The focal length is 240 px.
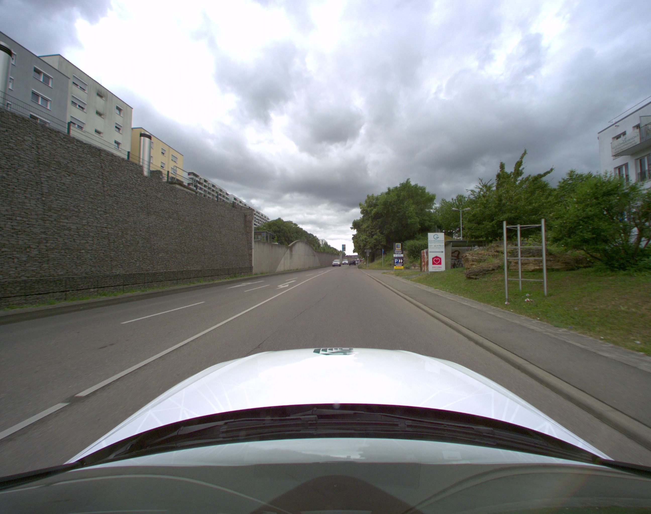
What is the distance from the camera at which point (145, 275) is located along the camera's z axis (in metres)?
11.5

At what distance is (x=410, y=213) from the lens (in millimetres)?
37515

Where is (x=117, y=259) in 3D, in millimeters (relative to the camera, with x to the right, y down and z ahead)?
(-9206, 176, 10541)

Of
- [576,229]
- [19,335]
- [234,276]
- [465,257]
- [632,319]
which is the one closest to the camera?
[632,319]

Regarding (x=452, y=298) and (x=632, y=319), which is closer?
(x=632, y=319)

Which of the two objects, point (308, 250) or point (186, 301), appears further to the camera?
point (308, 250)

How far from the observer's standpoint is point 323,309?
24.0 feet

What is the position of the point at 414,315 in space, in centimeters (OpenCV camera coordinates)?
(226, 157, 649)

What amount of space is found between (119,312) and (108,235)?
4.96 meters

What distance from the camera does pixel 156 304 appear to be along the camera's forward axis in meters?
8.68

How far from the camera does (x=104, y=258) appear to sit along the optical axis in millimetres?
10038

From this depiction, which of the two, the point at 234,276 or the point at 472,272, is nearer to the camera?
the point at 472,272

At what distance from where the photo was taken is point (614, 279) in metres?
6.13

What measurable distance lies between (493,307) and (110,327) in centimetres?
987

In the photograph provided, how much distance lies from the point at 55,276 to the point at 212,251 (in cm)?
893

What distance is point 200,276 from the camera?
15.3m

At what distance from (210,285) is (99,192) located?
6732 mm

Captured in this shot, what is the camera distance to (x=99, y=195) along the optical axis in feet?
33.4

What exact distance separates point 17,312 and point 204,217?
422 inches

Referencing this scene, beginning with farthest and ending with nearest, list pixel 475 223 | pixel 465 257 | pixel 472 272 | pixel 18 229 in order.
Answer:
pixel 475 223 > pixel 465 257 > pixel 472 272 > pixel 18 229

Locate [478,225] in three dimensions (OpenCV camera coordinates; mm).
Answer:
(8972, -1817, 14721)

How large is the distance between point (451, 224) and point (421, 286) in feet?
126

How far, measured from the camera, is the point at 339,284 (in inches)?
571
